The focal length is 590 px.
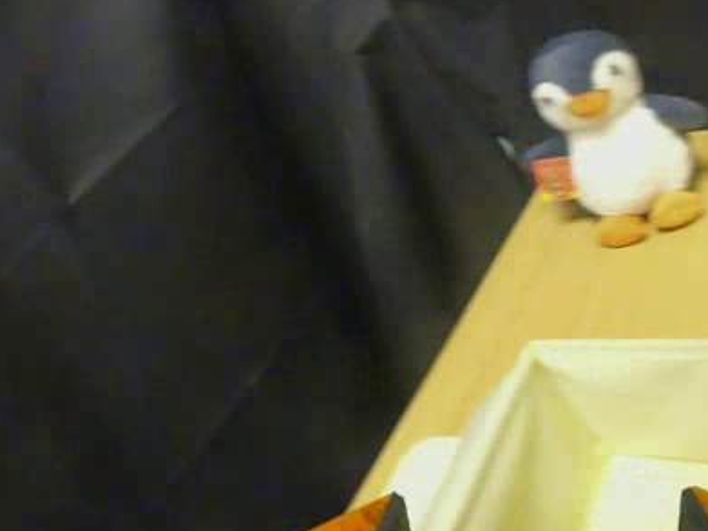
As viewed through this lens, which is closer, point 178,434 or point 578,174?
point 578,174

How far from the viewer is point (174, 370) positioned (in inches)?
32.91

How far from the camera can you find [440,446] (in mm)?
496

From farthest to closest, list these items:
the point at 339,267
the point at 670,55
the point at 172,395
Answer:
the point at 339,267 > the point at 172,395 > the point at 670,55

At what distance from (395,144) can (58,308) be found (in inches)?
22.70

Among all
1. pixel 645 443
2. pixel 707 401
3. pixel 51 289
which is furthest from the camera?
pixel 51 289

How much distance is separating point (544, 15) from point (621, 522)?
2.384 feet

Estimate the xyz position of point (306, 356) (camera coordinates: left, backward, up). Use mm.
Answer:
(80, -943, -163)

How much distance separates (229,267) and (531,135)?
53.3cm

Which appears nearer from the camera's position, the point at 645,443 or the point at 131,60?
the point at 645,443

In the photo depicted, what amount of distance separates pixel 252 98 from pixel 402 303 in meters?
0.454

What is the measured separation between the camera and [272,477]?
0.917m

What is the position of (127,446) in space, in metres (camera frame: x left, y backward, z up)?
(0.351, -0.799, -0.294)

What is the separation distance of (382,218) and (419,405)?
456mm

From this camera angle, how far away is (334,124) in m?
0.889

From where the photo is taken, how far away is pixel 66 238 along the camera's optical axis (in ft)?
2.450

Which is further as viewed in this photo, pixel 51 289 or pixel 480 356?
pixel 51 289

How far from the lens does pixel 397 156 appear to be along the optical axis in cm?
92.2

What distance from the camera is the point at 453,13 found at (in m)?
0.813

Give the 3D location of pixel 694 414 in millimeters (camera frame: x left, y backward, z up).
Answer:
(-178, -272, -95)

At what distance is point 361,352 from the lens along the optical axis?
3.267ft

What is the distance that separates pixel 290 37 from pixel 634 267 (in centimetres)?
62.5

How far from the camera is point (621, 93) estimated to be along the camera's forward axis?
0.454m
